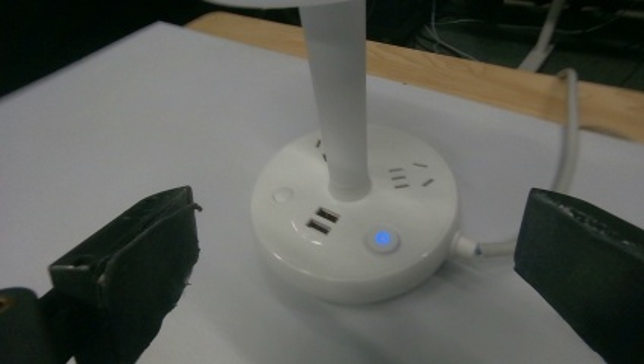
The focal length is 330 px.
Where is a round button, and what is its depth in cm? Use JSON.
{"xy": [381, 238], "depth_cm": 16.1}
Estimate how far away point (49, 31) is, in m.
0.460
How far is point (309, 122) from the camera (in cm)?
27.9
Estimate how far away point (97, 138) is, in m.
0.303
